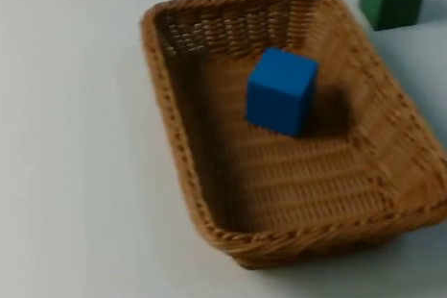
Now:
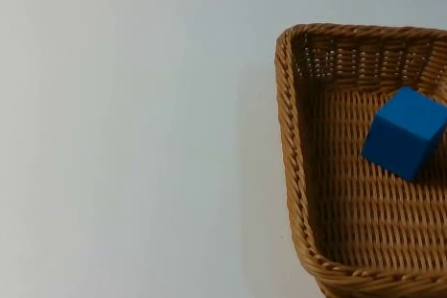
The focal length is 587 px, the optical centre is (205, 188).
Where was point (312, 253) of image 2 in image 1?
[210, 228]
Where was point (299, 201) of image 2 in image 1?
[190, 180]
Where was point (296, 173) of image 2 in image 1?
[183, 153]
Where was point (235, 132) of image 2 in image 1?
[120, 123]
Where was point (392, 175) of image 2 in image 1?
[279, 134]
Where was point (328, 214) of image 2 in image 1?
[225, 186]
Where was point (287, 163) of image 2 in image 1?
[173, 145]
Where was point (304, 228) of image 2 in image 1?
[199, 205]
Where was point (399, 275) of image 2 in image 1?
[293, 232]
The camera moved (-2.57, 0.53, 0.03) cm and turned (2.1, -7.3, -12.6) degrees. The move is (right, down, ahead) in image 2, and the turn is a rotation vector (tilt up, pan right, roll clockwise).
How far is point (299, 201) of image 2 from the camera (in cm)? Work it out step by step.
In image 1: (190, 180)
Lens distortion: small
With the camera's turn undone = (190, 180) rotated by (-2.1, 7.3, 12.6) degrees = (264, 207)
Shift in x = 264 - 299 = -35 px
Pixels from centre = 264 - 205 = 59 px
Depth = (focal length * move right - pixels from centre * move ahead) / shift = (587 * (-2.57) - 59 * 0.03) / (-35) = (-1508.59 - 1.77) / (-35) = -1510.36 / (-35) = 43.2 cm
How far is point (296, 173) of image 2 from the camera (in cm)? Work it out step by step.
In image 1: (183, 153)
Lens distortion: small
With the camera's turn undone = (183, 153) rotated by (-2.1, 7.3, 12.6) degrees = (263, 179)
Shift in x = 263 - 296 = -33 px
Pixels from centre = 263 - 205 = 58 px
Depth = (focal length * move right - pixels from centre * move ahead) / shift = (587 * (-2.57) - 58 * 0.03) / (-33) = (-1508.59 - 1.74) / (-33) = -1510.33 / (-33) = 45.8 cm
